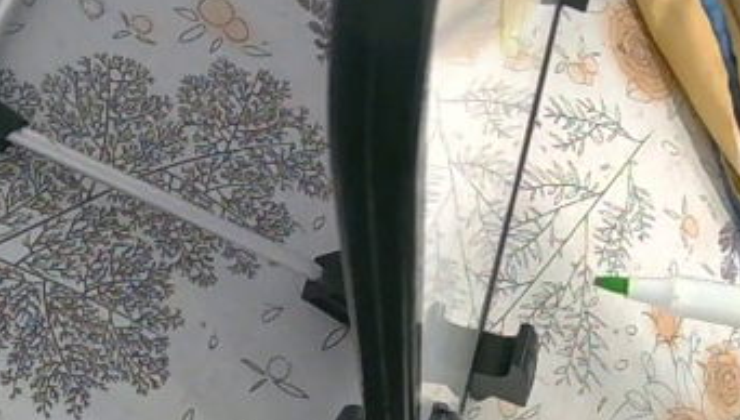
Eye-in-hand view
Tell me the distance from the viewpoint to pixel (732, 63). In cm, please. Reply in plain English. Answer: Pixel (732, 63) sits about 39.5 cm away.
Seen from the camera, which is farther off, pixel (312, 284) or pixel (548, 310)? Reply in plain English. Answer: pixel (548, 310)
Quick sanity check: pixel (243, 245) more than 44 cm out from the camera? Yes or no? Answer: no
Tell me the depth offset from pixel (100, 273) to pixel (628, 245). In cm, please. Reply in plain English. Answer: It's 11.5 cm farther away.
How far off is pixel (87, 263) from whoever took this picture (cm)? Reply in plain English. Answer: About 22.8 cm from the camera.
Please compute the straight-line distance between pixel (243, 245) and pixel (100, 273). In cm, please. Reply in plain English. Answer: The distance is about 4.0 cm.
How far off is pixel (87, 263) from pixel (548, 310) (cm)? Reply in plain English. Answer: roughly 15.3 cm
